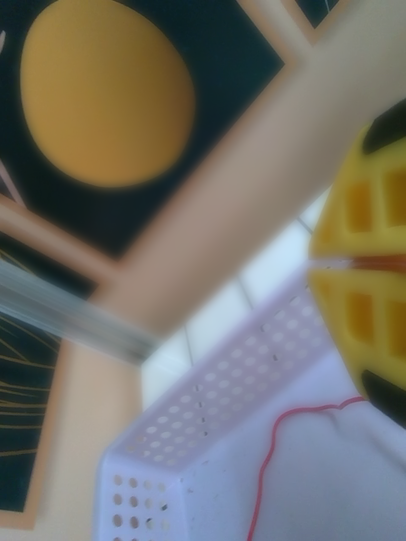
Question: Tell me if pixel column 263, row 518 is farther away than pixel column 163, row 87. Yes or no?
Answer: No.

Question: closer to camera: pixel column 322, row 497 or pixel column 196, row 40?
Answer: Pixel column 322, row 497.

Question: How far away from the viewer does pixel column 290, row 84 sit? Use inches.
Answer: 14.4 in.

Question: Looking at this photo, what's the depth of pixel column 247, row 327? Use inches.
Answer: 9.4 in.

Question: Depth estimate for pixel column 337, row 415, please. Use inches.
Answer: 9.3 in.

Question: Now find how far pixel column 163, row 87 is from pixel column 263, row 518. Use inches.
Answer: 15.6 in.

